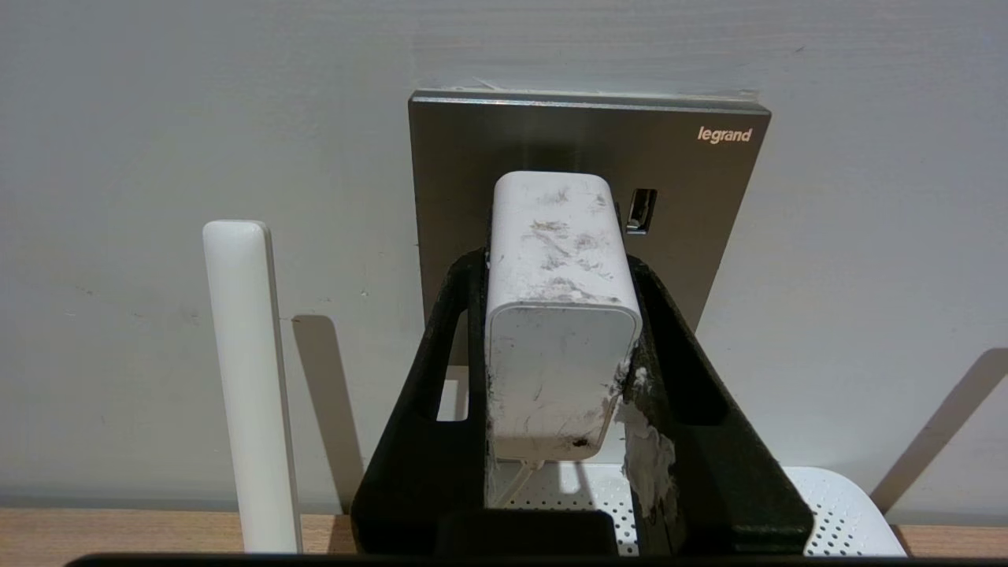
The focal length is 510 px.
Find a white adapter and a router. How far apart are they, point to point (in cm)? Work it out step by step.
White adapter: at (560, 330), depth ≈ 10.0 cm
Router: at (835, 504), depth ≈ 20.7 cm
Difference in the image plane ≈ 14.6 cm
Depth difference = 20.7 − 10.0 = 10.7 cm
Distance = √(difference in the image plane² + depth difference²) = √(14.6² + 10.7²) = 18.1 cm
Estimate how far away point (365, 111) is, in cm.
13.2
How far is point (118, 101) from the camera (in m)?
0.130
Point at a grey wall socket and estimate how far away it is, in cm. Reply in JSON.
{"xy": [708, 204], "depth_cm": 13.9}
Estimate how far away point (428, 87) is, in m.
0.128
